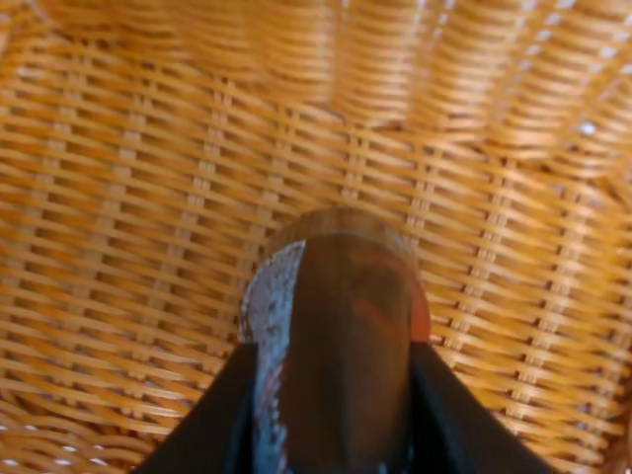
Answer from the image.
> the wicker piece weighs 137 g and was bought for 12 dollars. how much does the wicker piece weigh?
the wicker piece weighs 137 g.
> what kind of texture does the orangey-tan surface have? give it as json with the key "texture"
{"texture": "woven"}
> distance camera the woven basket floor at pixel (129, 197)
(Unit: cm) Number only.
18.2
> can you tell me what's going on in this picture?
a shiny brownish object with rounded edges is at the black gripper fingers, over a tan wicker surface.
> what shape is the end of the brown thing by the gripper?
its far end is rounded.
